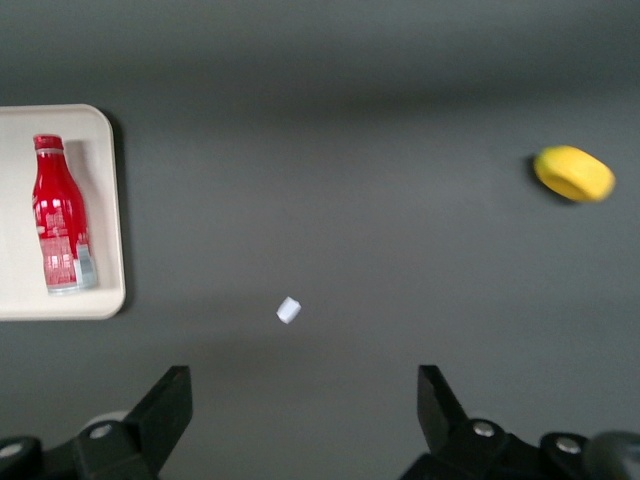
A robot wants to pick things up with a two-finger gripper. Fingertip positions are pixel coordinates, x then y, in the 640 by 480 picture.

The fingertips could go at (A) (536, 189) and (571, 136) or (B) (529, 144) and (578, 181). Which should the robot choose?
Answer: A

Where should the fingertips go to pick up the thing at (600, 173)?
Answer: [[535, 187], [602, 160]]

